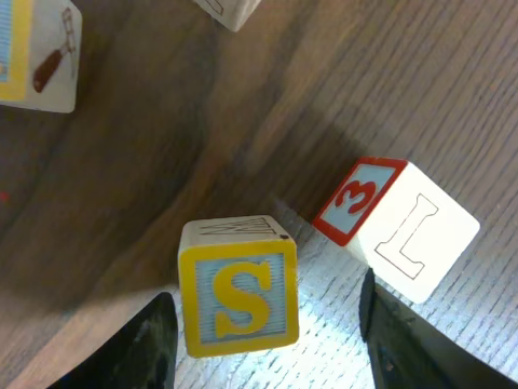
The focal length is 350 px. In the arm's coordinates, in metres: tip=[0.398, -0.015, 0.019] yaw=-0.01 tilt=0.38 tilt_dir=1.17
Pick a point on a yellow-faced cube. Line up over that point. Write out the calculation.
Yellow-faced cube: at (0, 44)
Going straight down, the gripper lands at: (261, 321)
Error right in the picture ≈ -0.057 m
Error up in the picture ≈ 0.066 m
Picture right, in the arm's axes = (cos(yaw), sin(yaw)) = (cos(-0.01), sin(-0.01)) = (1.000, -0.010)
Picture up, in the arm's axes = (-sin(yaw), cos(yaw)) = (0.010, 1.000)
Move = error right · picture right + error up · picture up = -0.057 · (1.000, -0.010) + 0.066 · (0.010, 1.000) = (-0.056, 0.067) m
Goal = tip + move = (0.398, -0.015) + (-0.056, 0.067) = (0.342, 0.052) m
Distance to move = √((-0.056)² + 0.067²) = 0.087 m
Already lined up (within 0.02 m)? 0.087 ≥ 0.02, so no
